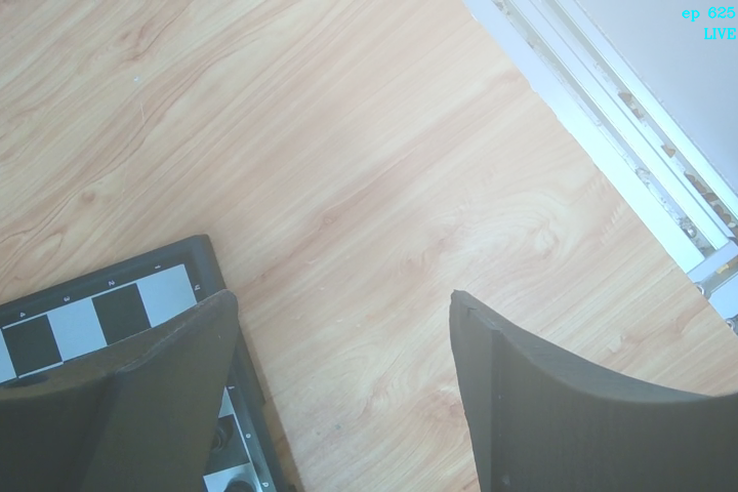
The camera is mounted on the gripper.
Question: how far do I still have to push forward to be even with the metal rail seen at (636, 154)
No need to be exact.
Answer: 0.14 meters.

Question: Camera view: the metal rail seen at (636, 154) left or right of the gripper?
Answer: Right.

